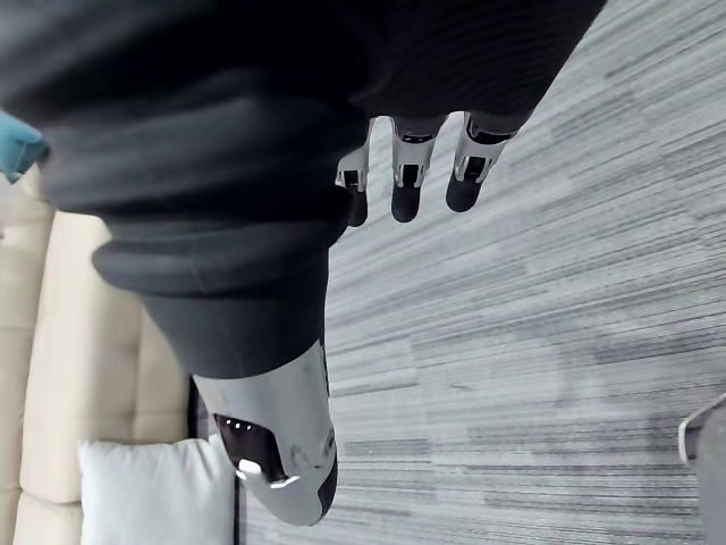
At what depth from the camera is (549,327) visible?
0.557m

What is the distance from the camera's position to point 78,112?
0.042 meters

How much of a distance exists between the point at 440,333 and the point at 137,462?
2.957ft

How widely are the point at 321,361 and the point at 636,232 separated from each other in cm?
61.4

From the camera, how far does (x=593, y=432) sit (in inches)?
19.68

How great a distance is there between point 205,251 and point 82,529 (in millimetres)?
1153

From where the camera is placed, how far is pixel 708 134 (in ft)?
1.552

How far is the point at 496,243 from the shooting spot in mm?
633

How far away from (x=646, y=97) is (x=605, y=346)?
393mm

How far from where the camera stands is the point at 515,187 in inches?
24.65

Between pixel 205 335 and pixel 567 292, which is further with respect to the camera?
pixel 567 292

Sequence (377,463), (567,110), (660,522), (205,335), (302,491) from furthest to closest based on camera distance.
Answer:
1. (377,463)
2. (567,110)
3. (660,522)
4. (302,491)
5. (205,335)

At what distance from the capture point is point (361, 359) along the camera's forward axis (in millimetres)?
796

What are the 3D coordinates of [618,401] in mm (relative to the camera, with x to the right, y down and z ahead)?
(378, 165, 488)

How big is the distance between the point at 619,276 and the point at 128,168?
0.630 metres

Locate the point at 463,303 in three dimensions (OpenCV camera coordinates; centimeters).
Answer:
(20.9, 3.4, 65.6)

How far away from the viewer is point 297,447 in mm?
74

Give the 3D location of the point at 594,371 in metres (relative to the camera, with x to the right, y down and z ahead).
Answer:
(0.359, 0.128, 0.511)

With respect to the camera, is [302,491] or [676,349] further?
[676,349]

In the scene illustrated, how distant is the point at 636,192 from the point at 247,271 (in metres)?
0.654

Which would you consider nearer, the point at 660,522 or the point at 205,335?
the point at 205,335

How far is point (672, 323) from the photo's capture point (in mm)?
466

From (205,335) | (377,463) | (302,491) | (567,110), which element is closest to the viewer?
(205,335)
